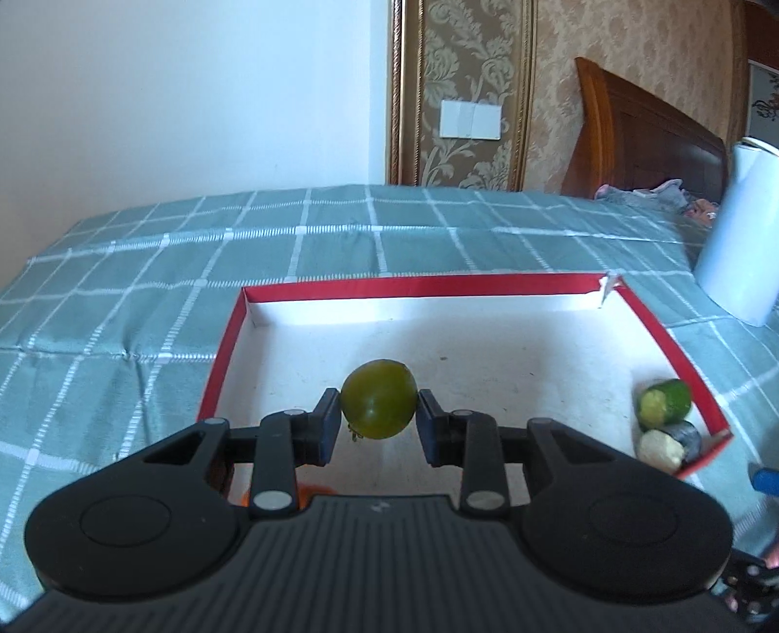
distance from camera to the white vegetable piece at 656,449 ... 5.8 in
